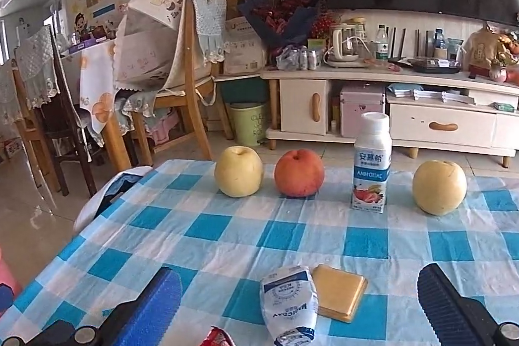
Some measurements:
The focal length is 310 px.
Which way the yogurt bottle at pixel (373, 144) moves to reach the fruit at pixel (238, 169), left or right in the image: left.
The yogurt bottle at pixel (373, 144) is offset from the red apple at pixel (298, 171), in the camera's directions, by 9.7 centimeters to the right, 3.2 centimeters up and 6.5 centimeters back.
